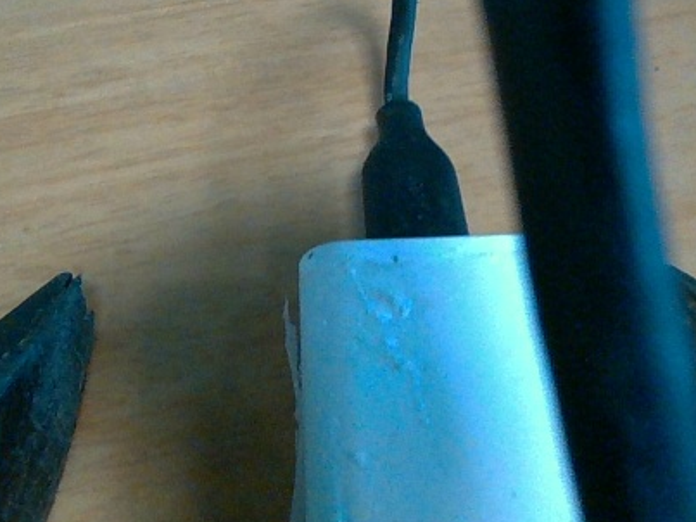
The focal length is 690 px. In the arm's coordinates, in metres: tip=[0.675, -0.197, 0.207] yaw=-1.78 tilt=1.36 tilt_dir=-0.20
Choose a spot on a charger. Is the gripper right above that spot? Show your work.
Charger: at (436, 413)
Spot straight below the gripper: (354, 310)
Gap right in the image ≈ 0.008 m
Gap up in the image ≈ -0.021 m
Image right, in the arm's axes = (cos(yaw), sin(yaw)) = (cos(-1.78), sin(-1.78)) = (-0.208, -0.978)
Image up, in the arm's axes = (-sin(yaw), cos(yaw)) = (0.978, -0.208)
Move = gap right * image right + gap up * image up = 0.008 * (-0.208, -0.978) + (-0.021) * (0.978, -0.208) = (-0.022, -0.003) m
New position = tip + move = (0.675, -0.197) + (-0.022, -0.003) = (0.653, -0.200) m
Distance to move = sqrt((-0.022)^2 + (-0.003)^2) = 0.022 m
Lined up (within 0.02 m)? 0.022 >= 0.02, so no
